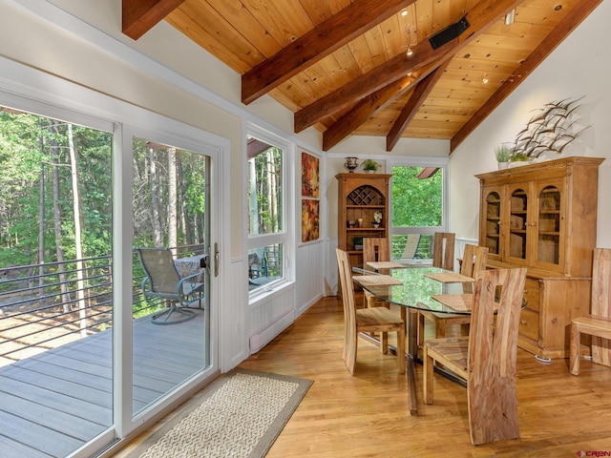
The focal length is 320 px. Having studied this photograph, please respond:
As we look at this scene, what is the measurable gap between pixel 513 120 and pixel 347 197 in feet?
7.86

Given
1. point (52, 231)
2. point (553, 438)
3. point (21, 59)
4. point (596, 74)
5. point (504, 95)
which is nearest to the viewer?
point (21, 59)

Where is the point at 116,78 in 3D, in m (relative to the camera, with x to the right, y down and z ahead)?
(-1.02, -0.82, 1.74)

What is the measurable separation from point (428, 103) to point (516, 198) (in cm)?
183

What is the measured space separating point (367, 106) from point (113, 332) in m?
3.76

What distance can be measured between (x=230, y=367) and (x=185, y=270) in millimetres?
986

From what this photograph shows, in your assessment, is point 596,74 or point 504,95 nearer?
point 596,74

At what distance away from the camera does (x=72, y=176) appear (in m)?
1.65

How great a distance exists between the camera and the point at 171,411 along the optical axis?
2.18 metres

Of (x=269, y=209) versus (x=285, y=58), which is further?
(x=269, y=209)

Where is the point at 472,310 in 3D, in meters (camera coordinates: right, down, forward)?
(0.93, 0.46, 1.80)

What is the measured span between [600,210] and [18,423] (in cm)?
465

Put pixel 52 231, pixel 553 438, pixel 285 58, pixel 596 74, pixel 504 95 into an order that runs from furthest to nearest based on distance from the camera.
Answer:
pixel 504 95 → pixel 596 74 → pixel 285 58 → pixel 553 438 → pixel 52 231

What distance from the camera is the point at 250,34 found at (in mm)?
2375

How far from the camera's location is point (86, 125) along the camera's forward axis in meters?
1.65

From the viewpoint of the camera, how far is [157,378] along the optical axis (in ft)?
7.30

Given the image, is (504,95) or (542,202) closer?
(542,202)

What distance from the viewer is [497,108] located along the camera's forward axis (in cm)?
438

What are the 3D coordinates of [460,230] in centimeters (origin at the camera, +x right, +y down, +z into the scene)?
(247, 2, 511)

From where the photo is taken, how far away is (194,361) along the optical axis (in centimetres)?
251

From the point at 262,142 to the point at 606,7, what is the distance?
3513 mm

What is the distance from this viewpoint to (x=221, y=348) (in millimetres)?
2664

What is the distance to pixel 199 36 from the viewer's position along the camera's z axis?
7.37 feet
